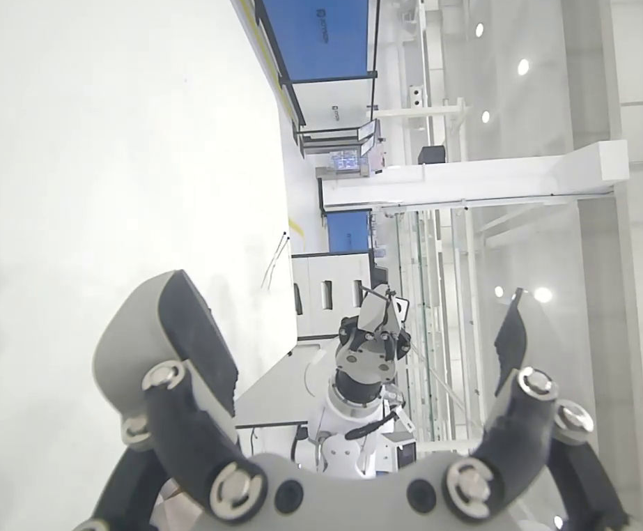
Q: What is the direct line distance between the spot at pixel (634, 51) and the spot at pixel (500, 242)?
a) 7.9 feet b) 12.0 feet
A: a
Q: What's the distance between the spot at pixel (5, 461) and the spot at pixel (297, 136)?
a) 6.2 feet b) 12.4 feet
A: b
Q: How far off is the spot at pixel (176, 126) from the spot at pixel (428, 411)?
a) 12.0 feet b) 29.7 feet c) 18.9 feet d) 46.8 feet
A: c
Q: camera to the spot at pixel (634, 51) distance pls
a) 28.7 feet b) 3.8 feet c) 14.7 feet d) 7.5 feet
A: d
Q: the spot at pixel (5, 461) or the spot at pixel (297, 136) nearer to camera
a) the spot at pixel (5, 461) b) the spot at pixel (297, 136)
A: a
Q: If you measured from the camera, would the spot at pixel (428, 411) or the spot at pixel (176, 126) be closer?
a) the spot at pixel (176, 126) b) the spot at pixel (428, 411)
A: a
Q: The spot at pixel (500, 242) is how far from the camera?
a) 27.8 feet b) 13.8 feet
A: b
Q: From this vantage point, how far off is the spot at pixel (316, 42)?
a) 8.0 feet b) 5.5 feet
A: a
